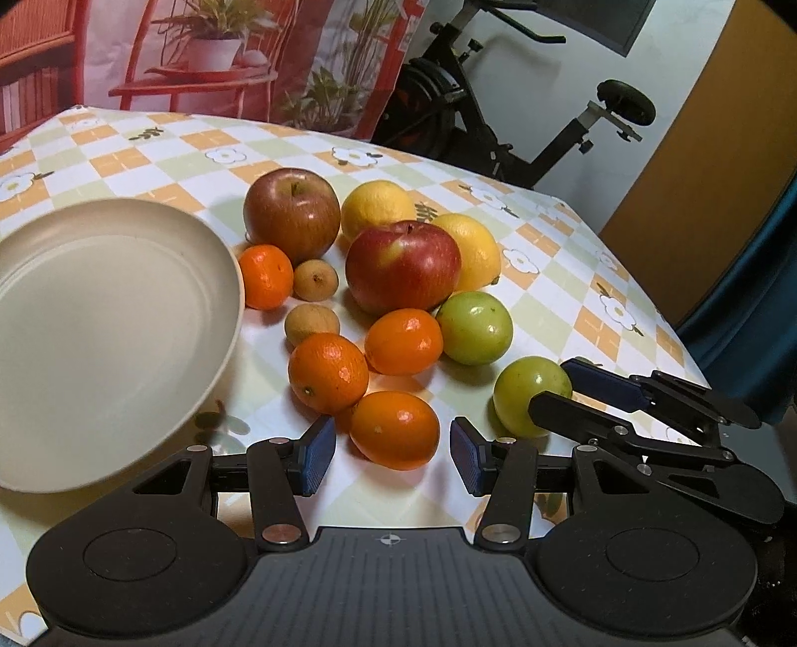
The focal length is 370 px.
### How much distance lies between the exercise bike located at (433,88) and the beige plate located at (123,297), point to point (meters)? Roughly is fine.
1.32 meters

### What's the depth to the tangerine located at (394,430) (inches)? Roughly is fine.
6 inches

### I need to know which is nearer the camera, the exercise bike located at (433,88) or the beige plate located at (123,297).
the beige plate

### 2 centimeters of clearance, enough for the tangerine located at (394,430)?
nope

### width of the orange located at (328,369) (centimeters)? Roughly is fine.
4 centimeters

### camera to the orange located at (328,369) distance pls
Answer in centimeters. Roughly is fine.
16 centimeters

